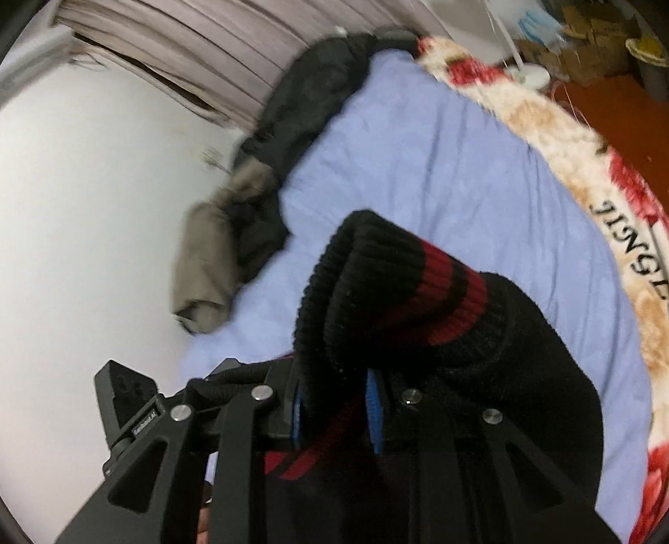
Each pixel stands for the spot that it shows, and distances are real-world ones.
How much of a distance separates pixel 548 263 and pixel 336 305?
0.23 m

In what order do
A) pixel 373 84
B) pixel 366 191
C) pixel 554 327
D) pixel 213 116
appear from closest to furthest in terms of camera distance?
pixel 554 327, pixel 366 191, pixel 373 84, pixel 213 116

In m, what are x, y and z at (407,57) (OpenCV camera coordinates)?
(0.239, -0.717, 0.659)

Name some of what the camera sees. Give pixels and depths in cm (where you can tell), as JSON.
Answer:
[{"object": "floral blanket", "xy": [620, 231]}, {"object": "sweater", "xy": [403, 288], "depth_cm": 7.0}, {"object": "curtain", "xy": [205, 53]}]

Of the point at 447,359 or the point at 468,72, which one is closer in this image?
the point at 447,359

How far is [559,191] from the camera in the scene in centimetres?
21.5

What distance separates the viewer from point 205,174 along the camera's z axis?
1.13m

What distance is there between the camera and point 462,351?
8.3cm

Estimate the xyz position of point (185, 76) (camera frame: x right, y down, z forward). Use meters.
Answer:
(-0.805, -1.063, 0.990)

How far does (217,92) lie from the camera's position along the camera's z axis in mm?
1113

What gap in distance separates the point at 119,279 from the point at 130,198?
0.34 m

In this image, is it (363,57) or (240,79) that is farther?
(240,79)

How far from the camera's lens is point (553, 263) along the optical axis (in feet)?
0.61

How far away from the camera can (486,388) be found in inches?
3.24

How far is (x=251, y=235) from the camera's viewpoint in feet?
1.79

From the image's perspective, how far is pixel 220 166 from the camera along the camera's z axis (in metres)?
1.22

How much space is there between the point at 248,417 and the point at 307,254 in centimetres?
41.3

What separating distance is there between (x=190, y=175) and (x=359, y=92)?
2.785ft
